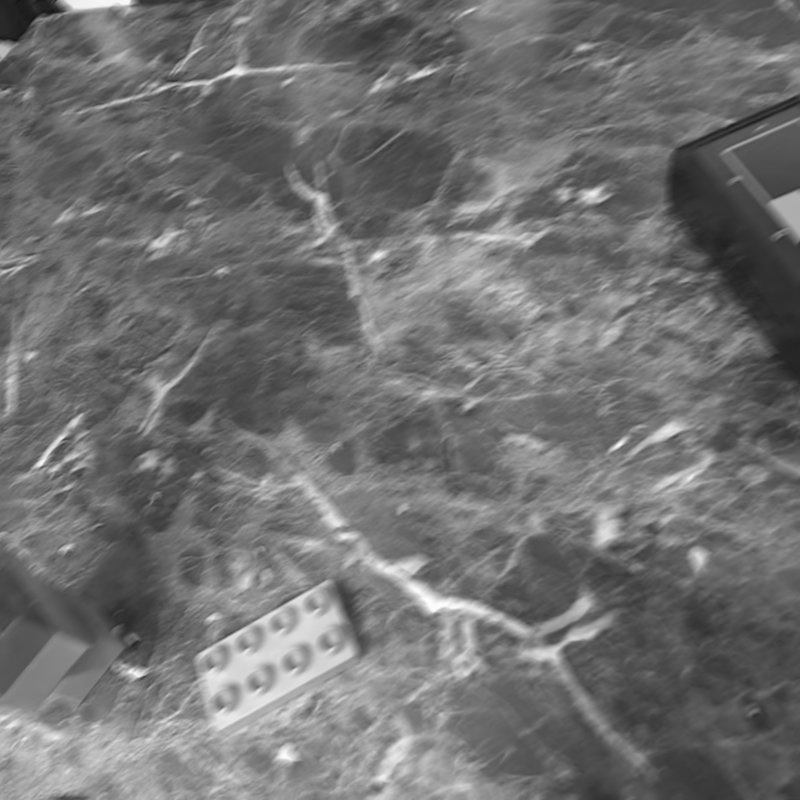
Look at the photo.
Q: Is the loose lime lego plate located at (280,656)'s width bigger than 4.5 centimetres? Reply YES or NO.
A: NO.
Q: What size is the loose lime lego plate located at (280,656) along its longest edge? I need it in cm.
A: around 6.3 centimetres
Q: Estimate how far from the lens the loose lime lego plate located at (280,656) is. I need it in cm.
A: Roughly 25.1 centimetres from the viewpoint.
